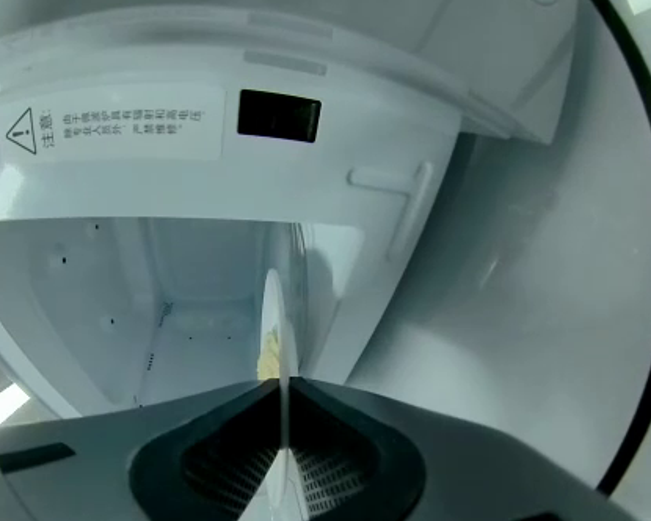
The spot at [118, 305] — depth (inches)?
8.9
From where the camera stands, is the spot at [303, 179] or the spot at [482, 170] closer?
spot at [303, 179]
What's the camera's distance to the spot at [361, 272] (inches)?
3.9
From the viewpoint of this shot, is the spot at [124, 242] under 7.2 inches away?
no
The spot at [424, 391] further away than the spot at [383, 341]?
no
